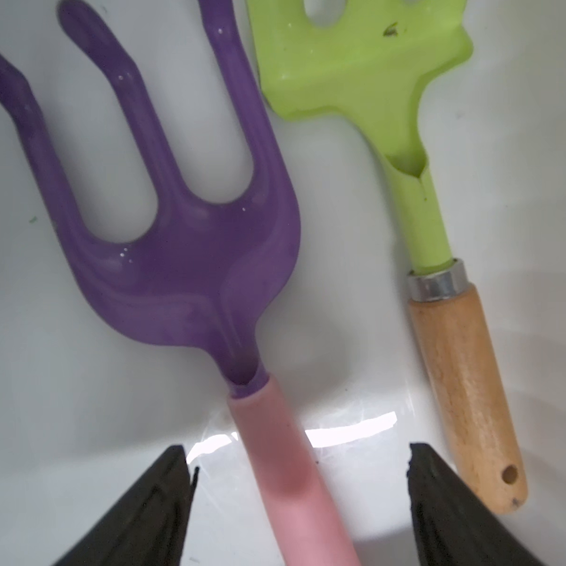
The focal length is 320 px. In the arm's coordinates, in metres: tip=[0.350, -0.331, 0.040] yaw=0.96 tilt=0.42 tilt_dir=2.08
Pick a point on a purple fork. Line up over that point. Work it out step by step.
Purple fork: pixel (181, 287)
Where the gripper would land: (294, 447)
Gap right in the image ~ -0.034 m
Gap up in the image ~ 0.048 m
Image right, in the arm's axes = (cos(yaw), sin(yaw)) = (cos(0.96), sin(0.96)) = (0.574, 0.819)
Image up, in the arm's axes = (-sin(yaw), cos(yaw)) = (-0.819, 0.574)
Move = gap right * image right + gap up * image up = -0.034 * (0.574, 0.819) + 0.048 * (-0.819, 0.574) = (-0.059, 0.000) m
Goal = tip + move = (0.350, -0.331) + (-0.059, 0.000) = (0.291, -0.331) m
Length of the move = sqrt((-0.059)**2 + 0.000**2) = 0.059 m
Lined up already (within 0.02 m)? 0.059 >= 0.02, so no
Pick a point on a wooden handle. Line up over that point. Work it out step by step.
Wooden handle: pixel (452, 328)
Where the gripper would land: (294, 447)
Gap right in the image ~ 0.051 m
Gap up in the image ~ 0.035 m
Image right, in the arm's axes = (cos(yaw), sin(yaw)) = (cos(0.96), sin(0.96)) = (0.574, 0.819)
Image up, in the arm's axes = (-sin(yaw), cos(yaw)) = (-0.819, 0.574)
Move = gap right * image right + gap up * image up = 0.051 * (0.574, 0.819) + 0.035 * (-0.819, 0.574) = (0.001, 0.062) m
Goal = tip + move = (0.350, -0.331) + (0.001, 0.062) = (0.351, -0.269) m
Length of the move = sqrt(0.001**2 + 0.062**2) = 0.062 m
Lined up already (within 0.02 m)? 0.062 >= 0.02, so no
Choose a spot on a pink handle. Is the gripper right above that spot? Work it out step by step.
Pink handle: pixel (310, 533)
Where the gripper would land: (294, 447)
Gap right in the image ~ 0.005 m
Gap up in the image ~ -0.026 m
Image right, in the arm's axes = (cos(yaw), sin(yaw)) = (cos(0.96), sin(0.96)) = (0.574, 0.819)
Image up, in the arm's axes = (-sin(yaw), cos(yaw)) = (-0.819, 0.574)
Move = gap right * image right + gap up * image up = 0.005 * (0.574, 0.819) + (-0.026) * (-0.819, 0.574) = (0.024, -0.011) m
Goal = tip + move = (0.350, -0.331) + (0.024, -0.011) = (0.374, -0.342) m
Length of the move = sqrt(0.024**2 + (-0.011)**2) = 0.026 m
Lined up (within 0.02 m)? 0.026 >= 0.02, so no
